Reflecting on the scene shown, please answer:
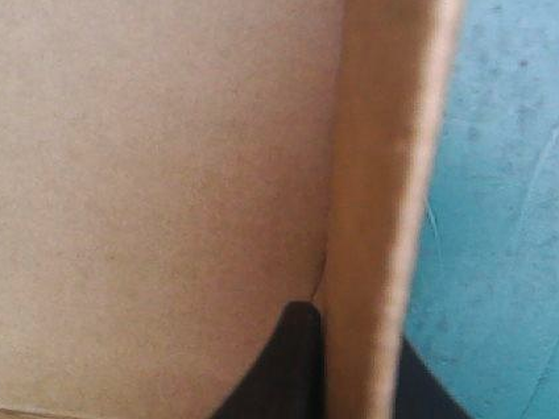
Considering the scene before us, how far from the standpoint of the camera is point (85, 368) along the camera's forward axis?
0.180 m

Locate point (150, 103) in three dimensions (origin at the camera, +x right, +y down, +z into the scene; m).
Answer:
(-0.030, -0.025, 0.157)

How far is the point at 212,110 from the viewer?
156 millimetres

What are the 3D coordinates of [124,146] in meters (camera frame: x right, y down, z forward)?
(-0.037, -0.015, 0.160)

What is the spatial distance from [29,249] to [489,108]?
0.119 metres

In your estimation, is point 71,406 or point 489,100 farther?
point 71,406

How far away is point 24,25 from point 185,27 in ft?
0.122

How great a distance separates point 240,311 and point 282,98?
0.184 ft

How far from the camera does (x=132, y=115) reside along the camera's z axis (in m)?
0.158

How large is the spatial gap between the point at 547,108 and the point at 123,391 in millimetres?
131

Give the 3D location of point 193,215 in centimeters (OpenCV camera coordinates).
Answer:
(-2.1, 0.1, 16.4)

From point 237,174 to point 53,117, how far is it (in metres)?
0.046

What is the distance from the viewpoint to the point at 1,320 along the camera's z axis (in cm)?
17.7

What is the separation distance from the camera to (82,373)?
0.181m

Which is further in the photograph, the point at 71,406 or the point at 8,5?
the point at 71,406

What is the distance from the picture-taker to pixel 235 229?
0.164 m

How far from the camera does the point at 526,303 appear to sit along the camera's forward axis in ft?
0.531

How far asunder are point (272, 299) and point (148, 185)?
4.2cm

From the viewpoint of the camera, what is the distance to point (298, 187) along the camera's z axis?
15.9 cm

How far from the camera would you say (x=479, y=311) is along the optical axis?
0.164 meters

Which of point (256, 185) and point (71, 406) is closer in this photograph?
point (256, 185)
